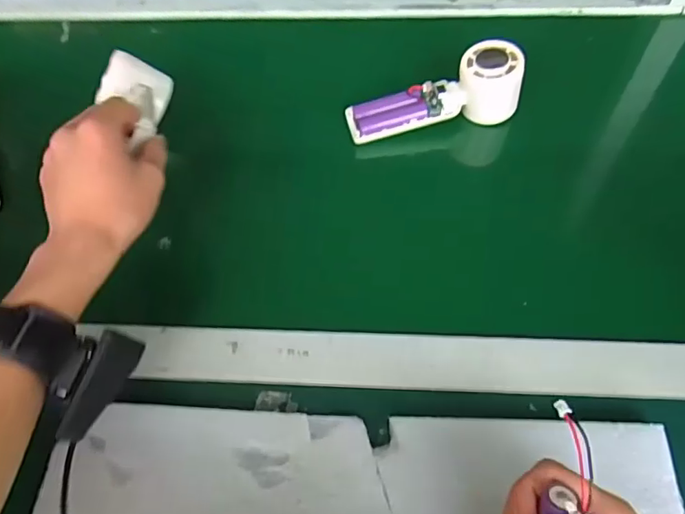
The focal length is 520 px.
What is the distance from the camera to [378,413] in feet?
1.19

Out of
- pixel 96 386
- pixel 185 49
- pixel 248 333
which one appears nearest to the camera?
pixel 96 386

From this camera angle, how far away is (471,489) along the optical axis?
32.1 cm

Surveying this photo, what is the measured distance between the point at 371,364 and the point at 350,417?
0.142 feet

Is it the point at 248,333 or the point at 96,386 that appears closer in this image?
the point at 96,386

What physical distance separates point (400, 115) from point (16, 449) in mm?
395

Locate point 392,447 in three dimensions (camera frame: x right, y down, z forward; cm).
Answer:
(3.3, 12.6, 34.4)

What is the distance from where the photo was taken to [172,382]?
0.37 m

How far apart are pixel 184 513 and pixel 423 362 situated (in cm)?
18.8

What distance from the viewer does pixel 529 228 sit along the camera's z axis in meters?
0.82

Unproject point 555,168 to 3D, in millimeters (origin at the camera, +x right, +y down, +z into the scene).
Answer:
(320, -133, 790)

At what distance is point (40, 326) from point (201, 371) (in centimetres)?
11.6

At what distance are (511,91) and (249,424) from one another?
370 mm

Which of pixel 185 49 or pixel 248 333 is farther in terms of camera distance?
pixel 185 49

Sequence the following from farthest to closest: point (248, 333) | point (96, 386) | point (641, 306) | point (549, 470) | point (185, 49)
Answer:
point (641, 306)
point (185, 49)
point (248, 333)
point (96, 386)
point (549, 470)

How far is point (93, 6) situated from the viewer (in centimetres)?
62.8

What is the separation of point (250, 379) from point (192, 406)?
44mm

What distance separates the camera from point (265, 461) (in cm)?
34.1

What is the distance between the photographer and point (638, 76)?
66.0cm

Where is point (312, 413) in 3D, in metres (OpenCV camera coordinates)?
(-0.021, 0.109, 0.363)

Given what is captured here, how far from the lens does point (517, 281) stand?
0.84 metres

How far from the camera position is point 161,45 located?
2.016 ft

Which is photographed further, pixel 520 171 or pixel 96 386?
pixel 520 171
